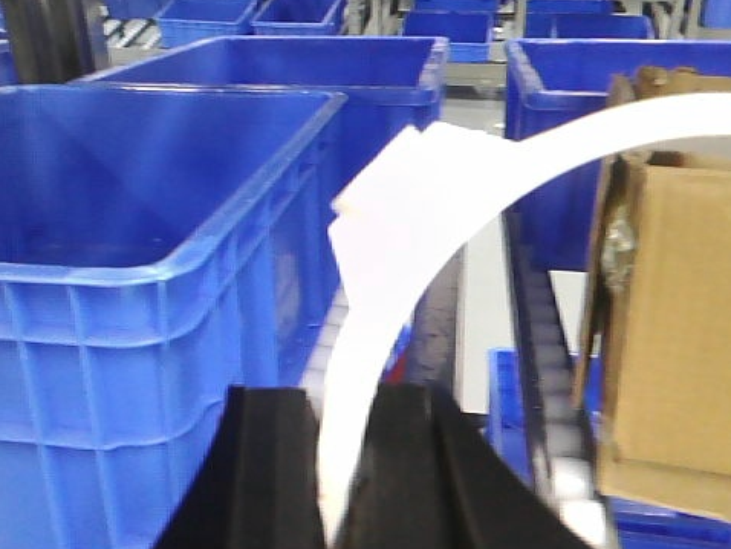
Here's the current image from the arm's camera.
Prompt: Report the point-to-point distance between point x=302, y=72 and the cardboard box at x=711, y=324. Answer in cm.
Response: 83

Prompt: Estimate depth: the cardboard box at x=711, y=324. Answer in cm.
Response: 39

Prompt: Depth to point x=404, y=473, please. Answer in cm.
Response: 10

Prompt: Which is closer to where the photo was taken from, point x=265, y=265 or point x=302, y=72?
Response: point x=265, y=265

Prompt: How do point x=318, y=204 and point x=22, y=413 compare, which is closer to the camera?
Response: point x=22, y=413

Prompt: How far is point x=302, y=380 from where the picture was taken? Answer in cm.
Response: 55

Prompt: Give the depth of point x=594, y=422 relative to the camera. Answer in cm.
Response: 49

